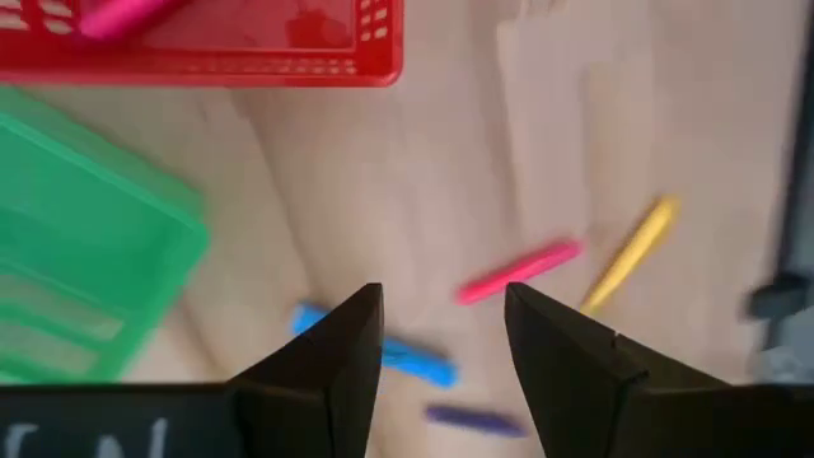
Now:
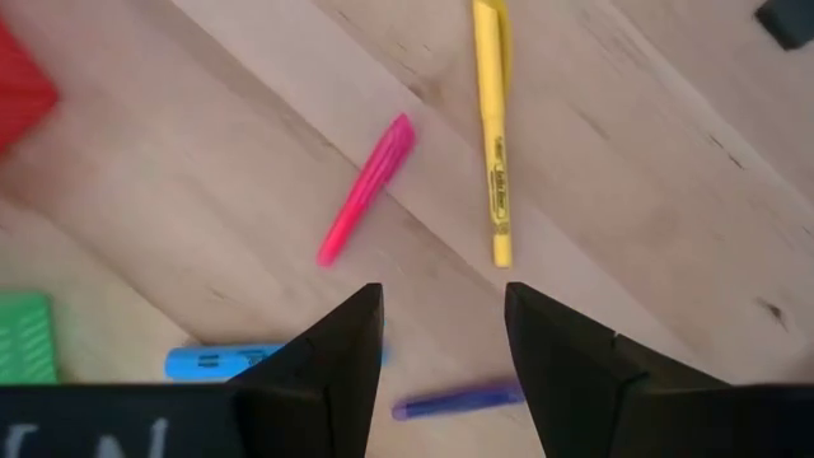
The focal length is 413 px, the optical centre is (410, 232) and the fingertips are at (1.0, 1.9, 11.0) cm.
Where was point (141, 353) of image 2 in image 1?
[264, 296]
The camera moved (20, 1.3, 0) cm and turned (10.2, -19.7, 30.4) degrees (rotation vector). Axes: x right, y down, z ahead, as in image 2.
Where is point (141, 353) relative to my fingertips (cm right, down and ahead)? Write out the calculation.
In image 1: (264, 296)
Lens distortion: small
Corrected for the turn = (264, 296) rotated by (-10.2, 19.7, -30.4) degrees = (474, 397)
Shift in x = 474 - 141 = 333 px
Pixels from centre = 474 - 410 = 64 px
Depth = (focal length * move right - pixels from centre * move ahead) / shift = (413 * 20 - 64 * 0) / 333 = (8260 - 0) / 333 = 8260 / 333 = 24.8 cm
Right of the camera: about -16.3 cm
Down from the camera: about 7.3 cm
Offset = (right, down, depth) - fingertips = (-16.3, 7.3, 24.8) - (1.0, 1.9, 11.0) = (-17.3, 5.4, 13.8) cm
Between the fingers? no
